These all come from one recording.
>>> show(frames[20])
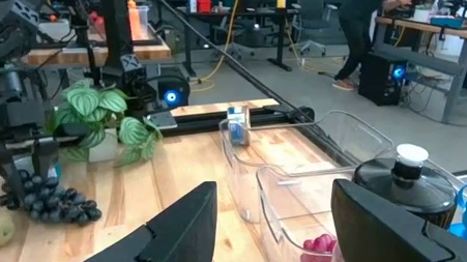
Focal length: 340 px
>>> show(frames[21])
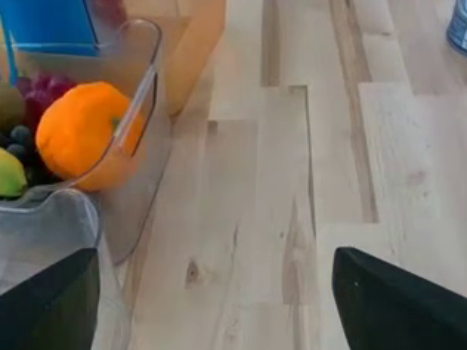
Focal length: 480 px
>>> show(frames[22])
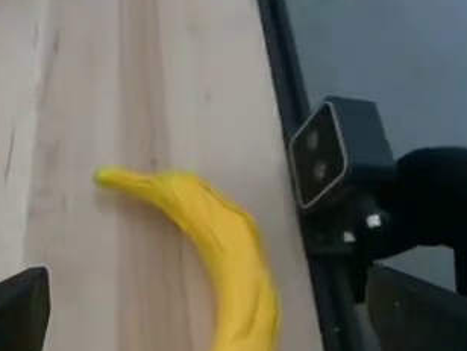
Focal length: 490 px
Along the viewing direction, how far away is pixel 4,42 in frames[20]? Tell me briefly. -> Roughly 19 in from the viewpoint.
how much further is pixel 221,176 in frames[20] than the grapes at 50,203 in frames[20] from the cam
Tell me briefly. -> Around 6 in deeper.
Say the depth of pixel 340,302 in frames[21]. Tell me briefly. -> About 4 in from the camera.
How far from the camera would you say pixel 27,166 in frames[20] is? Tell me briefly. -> 20 in.
